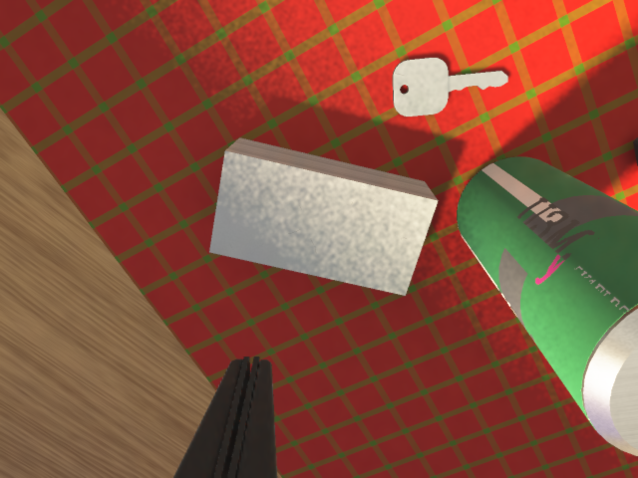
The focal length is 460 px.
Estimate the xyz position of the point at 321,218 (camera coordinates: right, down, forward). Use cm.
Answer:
(0.1, -0.9, 20.2)

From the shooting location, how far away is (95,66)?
0.212 m

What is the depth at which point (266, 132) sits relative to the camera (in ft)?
0.724

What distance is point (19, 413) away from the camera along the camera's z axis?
0.292 metres

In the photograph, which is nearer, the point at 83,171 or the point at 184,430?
the point at 83,171

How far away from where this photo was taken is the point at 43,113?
220 millimetres

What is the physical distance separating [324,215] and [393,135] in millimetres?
54

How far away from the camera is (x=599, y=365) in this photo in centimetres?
10.8

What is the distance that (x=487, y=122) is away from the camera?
216 mm

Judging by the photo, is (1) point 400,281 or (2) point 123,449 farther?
(2) point 123,449

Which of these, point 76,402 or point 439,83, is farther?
point 76,402

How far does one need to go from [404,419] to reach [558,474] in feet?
0.358

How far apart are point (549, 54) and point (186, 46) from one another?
0.161 m

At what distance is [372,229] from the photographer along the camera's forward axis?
0.667 ft

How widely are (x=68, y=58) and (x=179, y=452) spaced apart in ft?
0.785

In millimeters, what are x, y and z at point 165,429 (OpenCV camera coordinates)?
(-97, 121, 293)

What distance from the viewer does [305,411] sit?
0.928 ft
